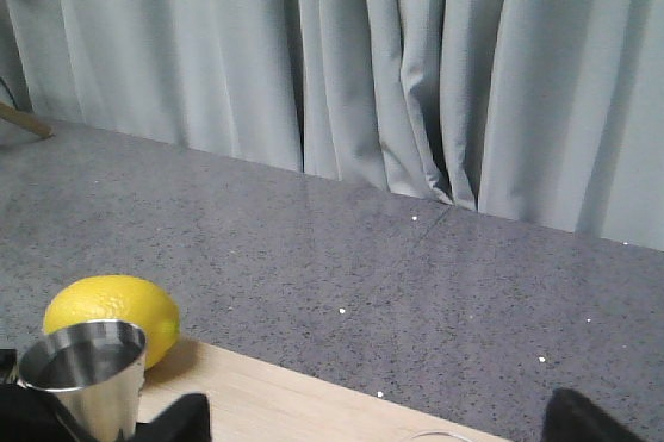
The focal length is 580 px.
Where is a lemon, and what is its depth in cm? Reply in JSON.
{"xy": [120, 297], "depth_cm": 35.8}
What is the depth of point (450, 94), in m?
0.579
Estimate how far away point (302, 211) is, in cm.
64.2
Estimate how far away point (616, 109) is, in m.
0.564
